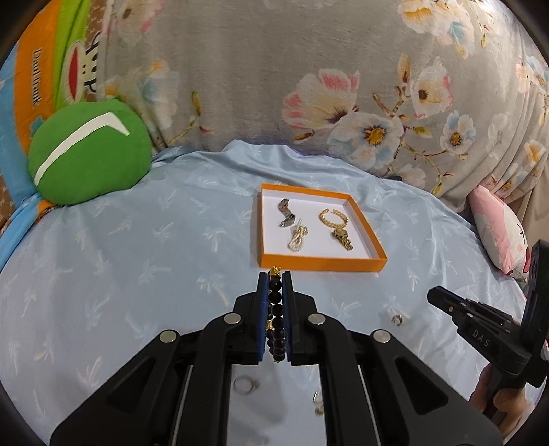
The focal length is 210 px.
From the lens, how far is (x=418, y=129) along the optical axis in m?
0.464

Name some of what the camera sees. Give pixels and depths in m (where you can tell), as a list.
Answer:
- pink pillow (498,226)
- dark bead bracelet (275,316)
- green round cushion (89,154)
- gold chain bracelet (334,217)
- floral grey blanket (275,75): 0.401 m
- gold watch (343,238): 0.367 m

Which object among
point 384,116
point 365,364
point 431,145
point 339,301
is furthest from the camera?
point 431,145

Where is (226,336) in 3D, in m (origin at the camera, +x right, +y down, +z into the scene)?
(-0.018, 0.042, 0.069)

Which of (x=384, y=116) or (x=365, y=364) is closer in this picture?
(x=365, y=364)

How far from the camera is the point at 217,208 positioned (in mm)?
383

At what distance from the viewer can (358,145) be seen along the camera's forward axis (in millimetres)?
527

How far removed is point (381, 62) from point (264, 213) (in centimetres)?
45.7

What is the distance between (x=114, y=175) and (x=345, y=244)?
51.0 cm

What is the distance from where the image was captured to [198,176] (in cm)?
45.1

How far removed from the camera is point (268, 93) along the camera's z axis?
0.437m

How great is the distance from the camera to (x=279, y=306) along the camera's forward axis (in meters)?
0.113

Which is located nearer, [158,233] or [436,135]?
[158,233]

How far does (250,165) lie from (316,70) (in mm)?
281

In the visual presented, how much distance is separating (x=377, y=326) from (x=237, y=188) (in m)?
0.381

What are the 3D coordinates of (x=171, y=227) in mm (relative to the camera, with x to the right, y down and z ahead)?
(-171, 8, 322)

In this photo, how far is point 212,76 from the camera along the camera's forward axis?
15.48 inches

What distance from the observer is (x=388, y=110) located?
1.434 feet
